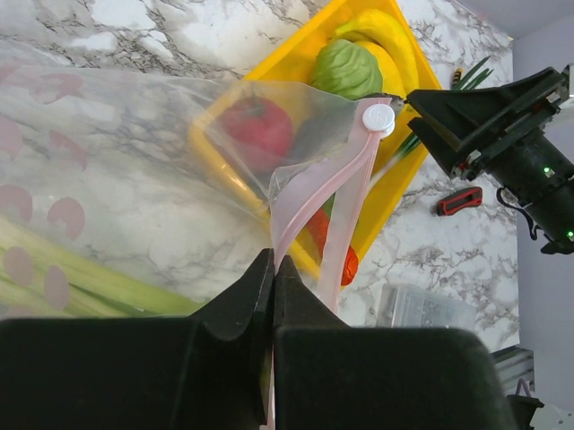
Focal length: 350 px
the green cabbage seen at <345, 71> width (real) ... 9 cm
the green cabbage seen at <345, 71> camera distance ... 40 cm
the bag seen at <148, 184> range from camera ... 35 cm
